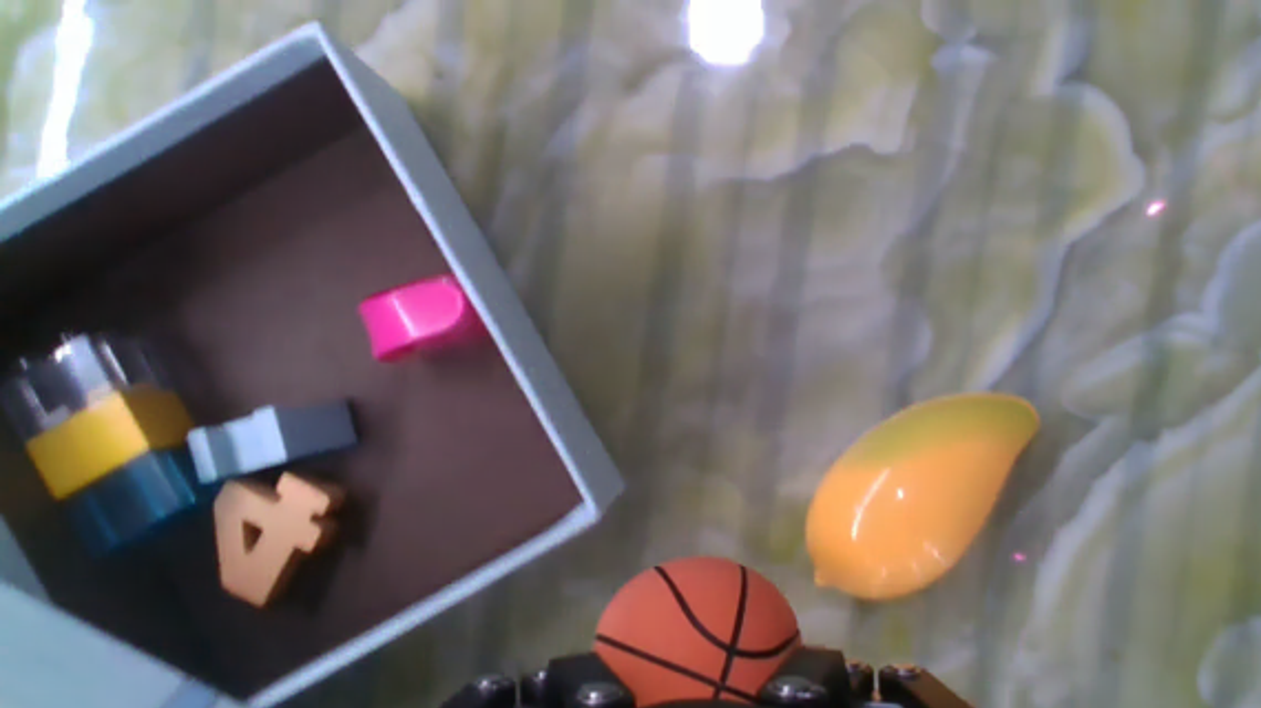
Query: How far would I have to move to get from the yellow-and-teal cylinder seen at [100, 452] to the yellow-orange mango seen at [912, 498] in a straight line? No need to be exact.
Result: 24 centimeters.
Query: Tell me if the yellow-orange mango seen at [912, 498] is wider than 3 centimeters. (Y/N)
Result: Y.
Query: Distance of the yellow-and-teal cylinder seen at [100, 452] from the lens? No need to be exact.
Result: 29 centimeters.
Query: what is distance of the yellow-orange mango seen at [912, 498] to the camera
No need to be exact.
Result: 29 centimeters.
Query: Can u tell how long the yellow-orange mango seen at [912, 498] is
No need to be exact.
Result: 7 centimeters.
